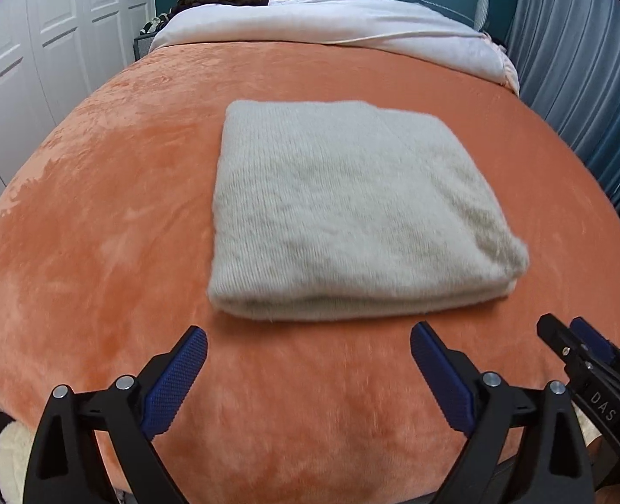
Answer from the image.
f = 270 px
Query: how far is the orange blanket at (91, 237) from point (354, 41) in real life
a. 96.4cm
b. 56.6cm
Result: a.
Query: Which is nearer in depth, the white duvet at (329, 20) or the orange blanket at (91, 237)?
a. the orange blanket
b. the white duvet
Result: a.
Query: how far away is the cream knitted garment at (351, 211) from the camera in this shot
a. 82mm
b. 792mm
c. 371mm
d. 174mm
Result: d.
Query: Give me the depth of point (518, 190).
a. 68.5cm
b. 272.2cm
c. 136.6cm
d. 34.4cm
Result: d.
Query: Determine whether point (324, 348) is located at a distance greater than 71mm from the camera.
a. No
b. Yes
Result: b.
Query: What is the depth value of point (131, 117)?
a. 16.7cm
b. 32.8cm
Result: b.
